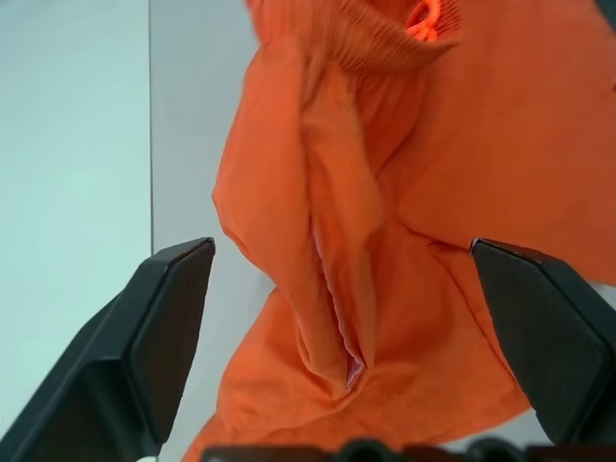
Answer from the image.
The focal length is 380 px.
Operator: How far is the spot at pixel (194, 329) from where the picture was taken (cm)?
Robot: 8.9 centimetres, roughly.
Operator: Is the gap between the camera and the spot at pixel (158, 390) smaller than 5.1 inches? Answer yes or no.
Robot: Yes
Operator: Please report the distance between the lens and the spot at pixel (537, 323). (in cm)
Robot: About 7.7 centimetres from the camera.
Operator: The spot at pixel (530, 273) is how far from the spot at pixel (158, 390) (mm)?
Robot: 78 millimetres or so.
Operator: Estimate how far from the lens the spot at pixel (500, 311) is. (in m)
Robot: The spot at pixel (500, 311) sits about 0.093 metres away.
